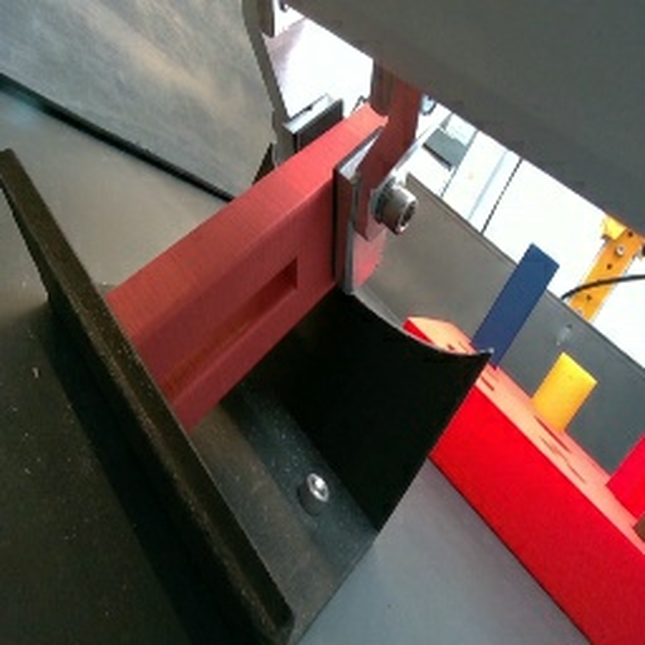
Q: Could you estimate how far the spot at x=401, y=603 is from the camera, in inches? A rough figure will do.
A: 6 inches
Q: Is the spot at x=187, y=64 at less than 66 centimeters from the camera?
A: yes
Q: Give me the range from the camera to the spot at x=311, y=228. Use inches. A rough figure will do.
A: 5 inches
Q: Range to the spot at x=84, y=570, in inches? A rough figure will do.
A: 3 inches
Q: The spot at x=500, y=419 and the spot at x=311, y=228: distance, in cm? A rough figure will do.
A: 19 centimeters
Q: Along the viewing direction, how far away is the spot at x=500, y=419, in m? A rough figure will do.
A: 0.25 meters
